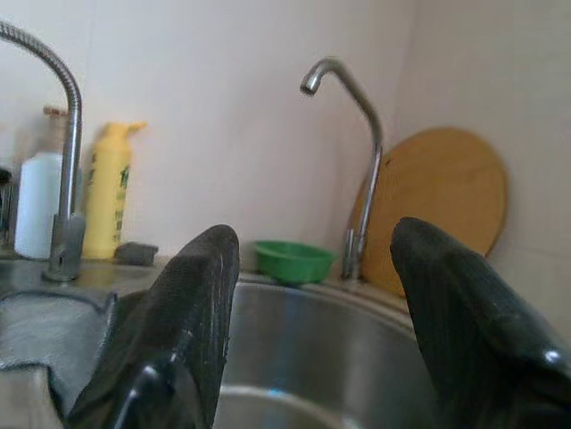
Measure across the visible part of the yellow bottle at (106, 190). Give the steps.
Physical span ≈ 19.7 cm
Opposite edges: (92, 258), (122, 122)
Span in the image = √((122 − 92)² + (258 − 122)²) = 139 px
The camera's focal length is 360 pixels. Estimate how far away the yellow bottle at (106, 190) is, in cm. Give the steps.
Distance = focal length × physical span / span in the image = 360 × 19.7 / 139 = 51.0 cm
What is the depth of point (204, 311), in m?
0.06
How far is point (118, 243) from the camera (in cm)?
52.3
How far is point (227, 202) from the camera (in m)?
0.62
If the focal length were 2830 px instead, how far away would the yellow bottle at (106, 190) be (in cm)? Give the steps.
Distance = focal length × physical span / span in the image = 2830 × 19.7 / 139 = 401.1 cm
